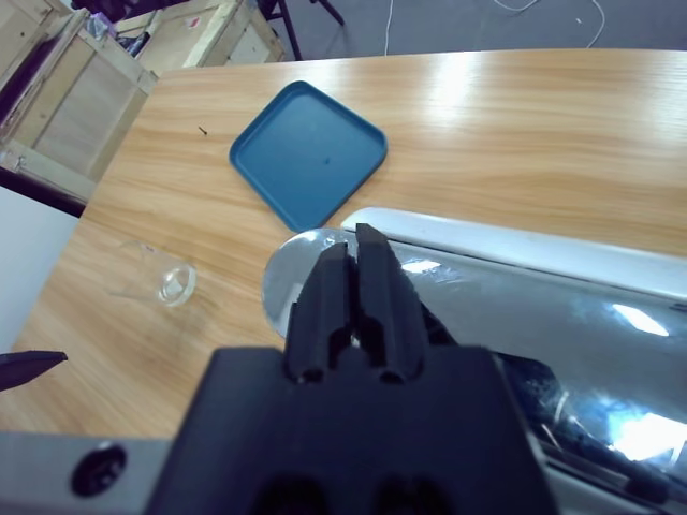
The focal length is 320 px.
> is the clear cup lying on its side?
yes, it's on its side
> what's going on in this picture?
a dark gripper reaches over a wooden table that has a blue square tray, a clear glass or cup on its side and a large shiny silver object, with wooden crates in the background.
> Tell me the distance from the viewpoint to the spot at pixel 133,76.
94.8 centimetres
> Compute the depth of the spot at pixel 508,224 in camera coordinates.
31.6 centimetres
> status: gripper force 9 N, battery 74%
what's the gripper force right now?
9 N
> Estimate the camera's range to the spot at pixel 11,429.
51.9 centimetres
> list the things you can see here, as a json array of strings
["robot gripper", "wooden table", "blue tray", "clear cup", "shiny silver object", "wooden crates", "white cable"]
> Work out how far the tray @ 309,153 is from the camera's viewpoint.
44.5 centimetres
